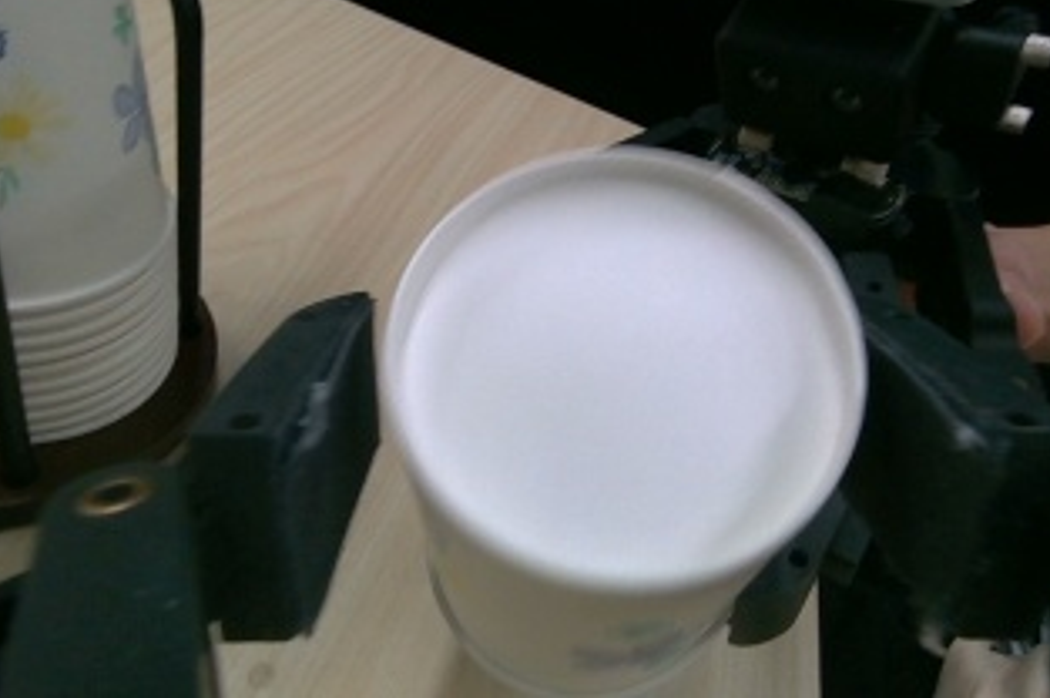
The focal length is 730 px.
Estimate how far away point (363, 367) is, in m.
0.091
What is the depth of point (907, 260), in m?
0.168
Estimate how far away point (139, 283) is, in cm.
18.5
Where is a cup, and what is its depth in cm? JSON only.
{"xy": [622, 357], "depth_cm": 8.5}
